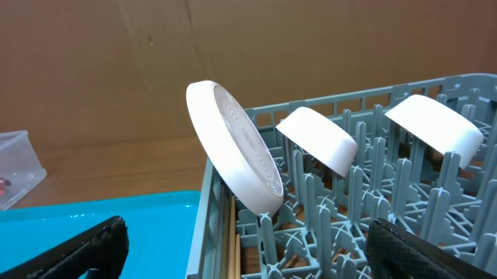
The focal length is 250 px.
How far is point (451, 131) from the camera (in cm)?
28.8
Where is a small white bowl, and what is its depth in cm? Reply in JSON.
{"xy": [306, 127], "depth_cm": 31.5}
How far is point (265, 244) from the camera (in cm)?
23.4
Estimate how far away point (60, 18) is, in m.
0.544
